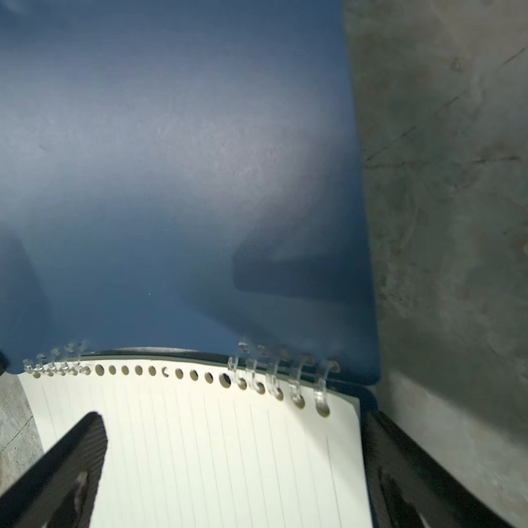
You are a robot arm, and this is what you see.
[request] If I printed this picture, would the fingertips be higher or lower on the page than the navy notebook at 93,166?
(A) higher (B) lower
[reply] (B)
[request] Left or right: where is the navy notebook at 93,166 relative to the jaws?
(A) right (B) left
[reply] (B)
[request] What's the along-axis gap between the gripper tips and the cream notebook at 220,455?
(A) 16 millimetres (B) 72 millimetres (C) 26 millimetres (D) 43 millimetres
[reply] (C)
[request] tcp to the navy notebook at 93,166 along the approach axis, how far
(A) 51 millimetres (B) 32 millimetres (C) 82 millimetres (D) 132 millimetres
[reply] (A)
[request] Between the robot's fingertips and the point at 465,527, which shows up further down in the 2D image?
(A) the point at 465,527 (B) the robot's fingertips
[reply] (A)
